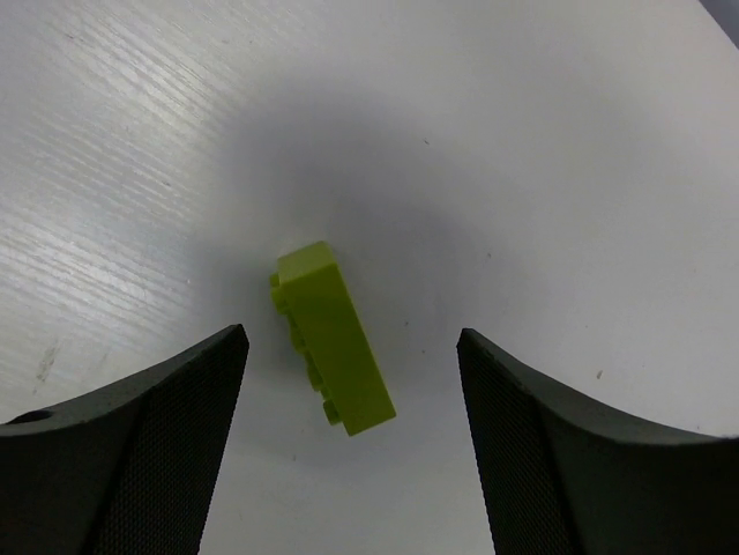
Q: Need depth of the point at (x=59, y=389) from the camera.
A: 16.2cm
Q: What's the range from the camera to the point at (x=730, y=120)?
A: 18.6cm
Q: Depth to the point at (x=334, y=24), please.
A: 14.5cm
